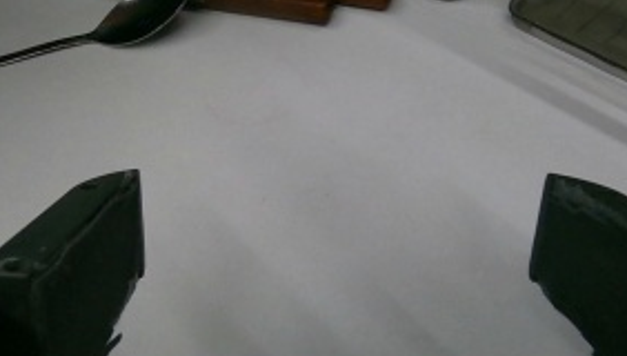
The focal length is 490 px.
Prompt: distance from camera to the point at (576, 345)? Tell me briefly.
Response: 12.3 cm, roughly.

Prompt: Estimate the distance that separates the point at (363, 337) and the point at (343, 279). Tell me briefly.
Response: ~1.6 cm

Prompt: How far is the point at (141, 314) from me, looking through this camera? Tell me briefly.
Response: Estimated at 13.0 cm.

